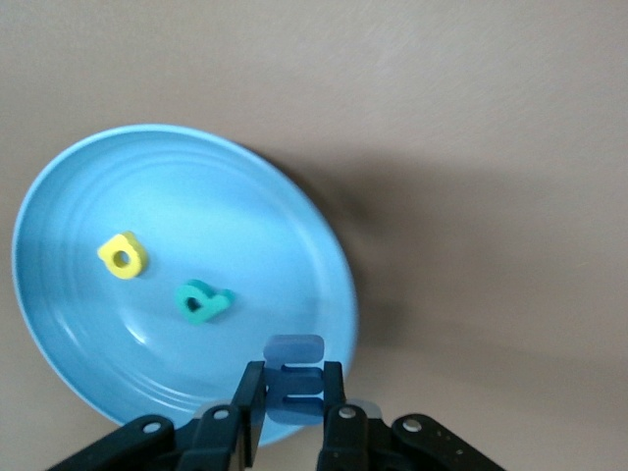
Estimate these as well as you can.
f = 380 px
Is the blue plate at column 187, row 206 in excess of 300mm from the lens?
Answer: no
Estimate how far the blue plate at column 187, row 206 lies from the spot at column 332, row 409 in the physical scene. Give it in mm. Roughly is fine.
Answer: approximately 141mm
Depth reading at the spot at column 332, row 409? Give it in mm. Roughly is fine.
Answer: approximately 120mm
